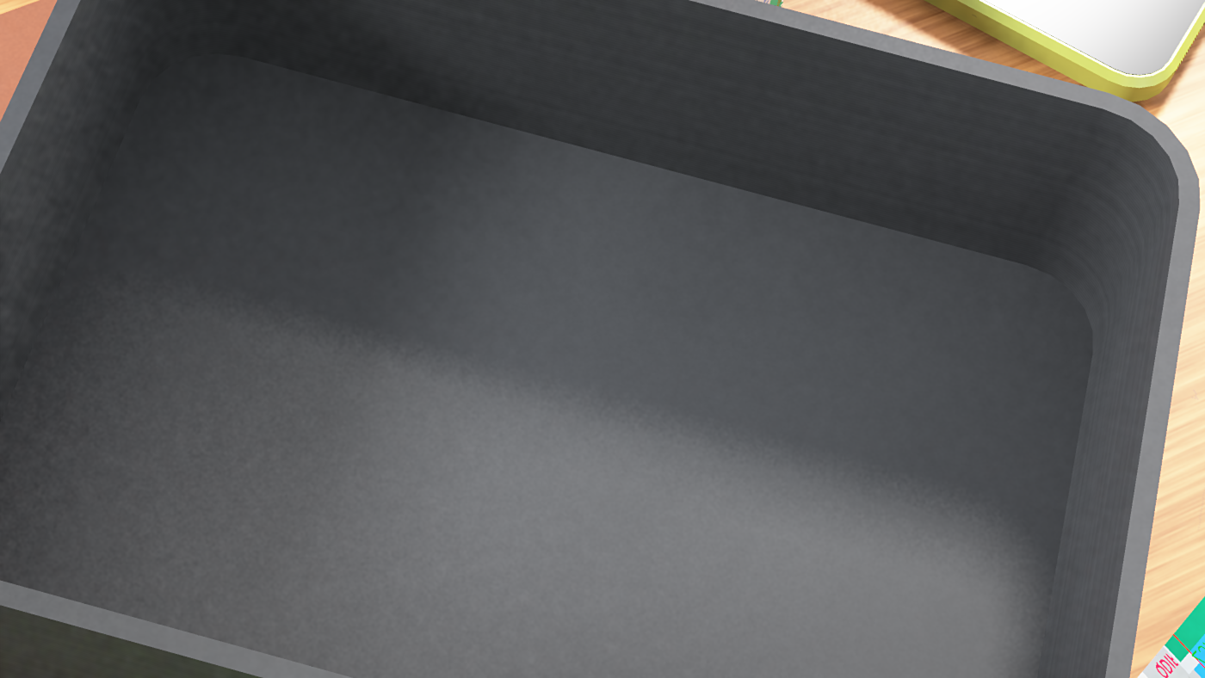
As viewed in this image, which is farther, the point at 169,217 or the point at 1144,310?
the point at 169,217

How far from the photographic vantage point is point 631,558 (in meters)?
0.418

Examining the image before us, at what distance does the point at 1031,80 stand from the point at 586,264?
91 mm

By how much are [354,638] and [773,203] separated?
0.121 metres

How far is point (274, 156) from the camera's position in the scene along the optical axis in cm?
45.1

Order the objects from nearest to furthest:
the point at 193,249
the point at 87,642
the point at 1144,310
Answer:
1. the point at 87,642
2. the point at 1144,310
3. the point at 193,249

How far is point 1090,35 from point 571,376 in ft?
0.435

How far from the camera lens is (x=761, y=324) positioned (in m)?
0.443

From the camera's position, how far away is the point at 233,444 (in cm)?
42.1

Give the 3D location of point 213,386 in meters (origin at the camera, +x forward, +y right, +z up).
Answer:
(0.426, -0.071, -0.009)

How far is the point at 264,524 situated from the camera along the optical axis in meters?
0.414

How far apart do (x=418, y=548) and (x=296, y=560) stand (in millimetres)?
22

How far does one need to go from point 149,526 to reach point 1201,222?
0.214 meters

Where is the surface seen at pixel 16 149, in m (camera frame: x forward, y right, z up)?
(0.387, -0.097, 0.031)

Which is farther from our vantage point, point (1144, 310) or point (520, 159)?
point (520, 159)

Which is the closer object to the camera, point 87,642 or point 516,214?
point 87,642

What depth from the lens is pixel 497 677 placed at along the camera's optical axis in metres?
0.405

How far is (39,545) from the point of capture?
0.408m

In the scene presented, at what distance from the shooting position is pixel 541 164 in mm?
456

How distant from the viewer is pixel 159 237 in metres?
0.440

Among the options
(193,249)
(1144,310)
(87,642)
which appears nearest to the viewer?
(87,642)

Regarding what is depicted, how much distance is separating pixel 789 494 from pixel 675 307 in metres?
0.043

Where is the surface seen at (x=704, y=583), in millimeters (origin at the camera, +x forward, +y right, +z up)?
(417, 18, -43)
